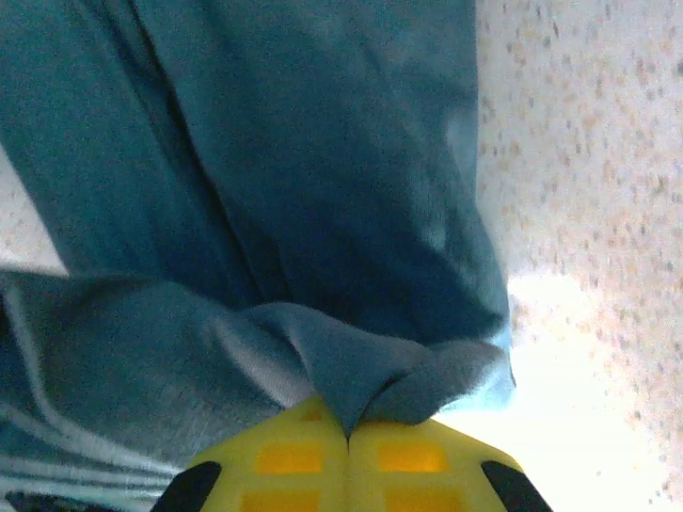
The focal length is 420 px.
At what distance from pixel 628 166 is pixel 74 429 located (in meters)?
0.212

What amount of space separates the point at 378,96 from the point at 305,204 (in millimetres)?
53

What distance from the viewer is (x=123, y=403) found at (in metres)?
0.146

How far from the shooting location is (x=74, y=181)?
20.9cm

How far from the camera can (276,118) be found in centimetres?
16.6

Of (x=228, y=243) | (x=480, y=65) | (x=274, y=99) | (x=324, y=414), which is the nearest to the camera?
(x=324, y=414)

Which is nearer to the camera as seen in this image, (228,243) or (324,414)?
(324,414)

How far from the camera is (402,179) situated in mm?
159

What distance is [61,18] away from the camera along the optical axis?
0.570 feet

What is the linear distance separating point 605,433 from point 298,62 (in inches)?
8.43

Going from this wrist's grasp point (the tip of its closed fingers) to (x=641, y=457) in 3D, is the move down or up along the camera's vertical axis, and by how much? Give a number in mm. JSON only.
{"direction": "down", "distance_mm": 59}

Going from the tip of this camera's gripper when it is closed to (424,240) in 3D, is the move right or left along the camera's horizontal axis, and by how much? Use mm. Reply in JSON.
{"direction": "right", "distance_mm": 31}

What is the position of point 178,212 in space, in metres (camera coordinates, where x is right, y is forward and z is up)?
(-0.077, 0.196, 0.022)

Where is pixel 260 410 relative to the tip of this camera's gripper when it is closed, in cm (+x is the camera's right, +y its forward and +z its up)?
(-3.0, 5.0, -1.7)

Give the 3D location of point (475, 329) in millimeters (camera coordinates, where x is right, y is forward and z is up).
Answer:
(56, 177, -29)

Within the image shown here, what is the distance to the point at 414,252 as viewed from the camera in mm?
171

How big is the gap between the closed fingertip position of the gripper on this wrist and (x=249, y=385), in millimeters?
62

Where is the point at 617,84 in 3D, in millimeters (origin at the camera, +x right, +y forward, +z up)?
(87, 131, 56)

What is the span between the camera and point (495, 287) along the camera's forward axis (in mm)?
173

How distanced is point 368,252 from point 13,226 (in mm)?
225

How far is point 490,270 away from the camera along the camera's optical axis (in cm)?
17.0

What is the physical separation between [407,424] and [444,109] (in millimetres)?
112

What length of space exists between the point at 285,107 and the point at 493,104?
7.7cm

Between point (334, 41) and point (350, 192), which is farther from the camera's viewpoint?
point (350, 192)

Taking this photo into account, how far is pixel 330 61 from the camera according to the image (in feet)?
0.492

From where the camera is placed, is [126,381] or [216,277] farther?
[216,277]

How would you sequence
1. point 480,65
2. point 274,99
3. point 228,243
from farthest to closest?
1. point 228,243
2. point 274,99
3. point 480,65
